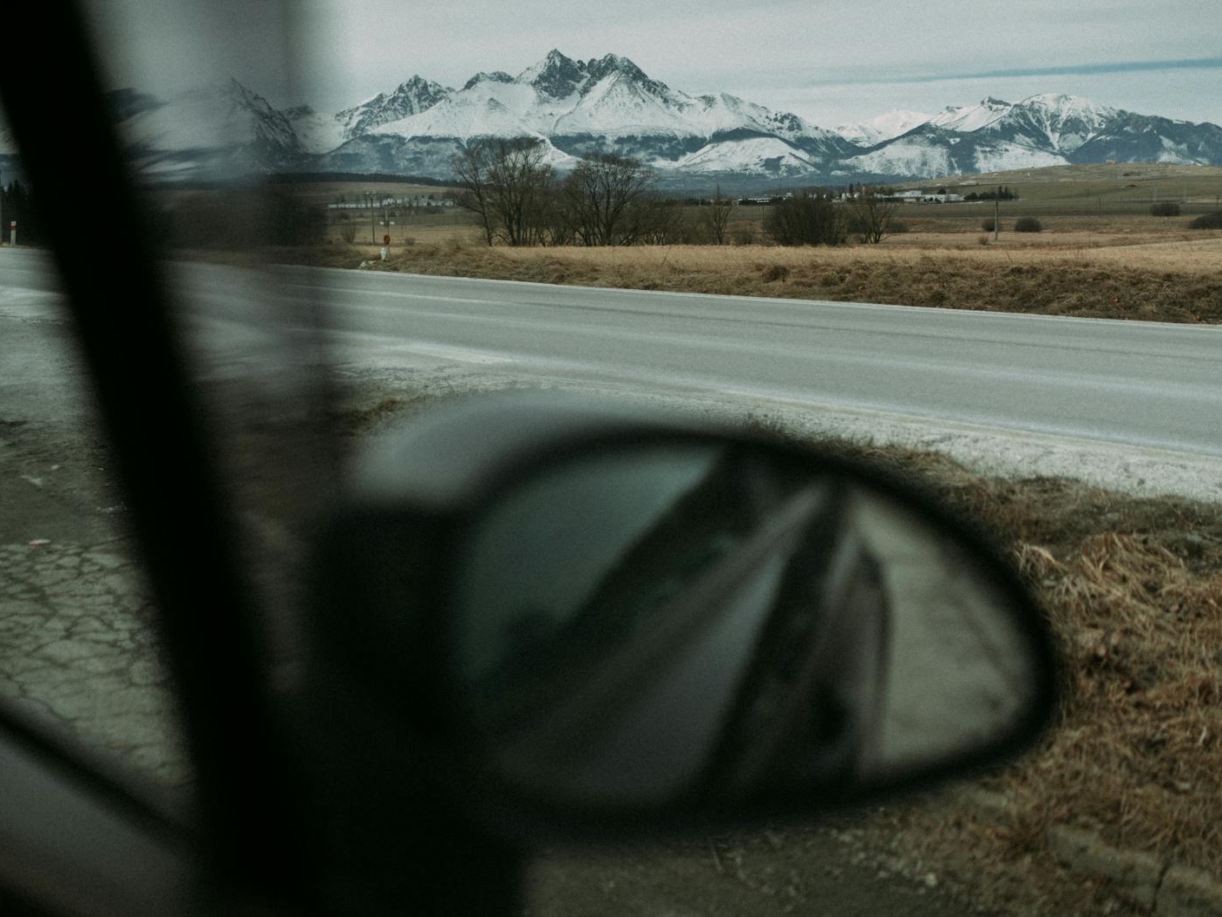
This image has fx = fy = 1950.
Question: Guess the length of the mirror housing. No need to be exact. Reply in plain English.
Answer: Somewhere around 0.23 metres.

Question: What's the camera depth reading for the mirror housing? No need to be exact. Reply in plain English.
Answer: I'd estimate 0.60 metres.

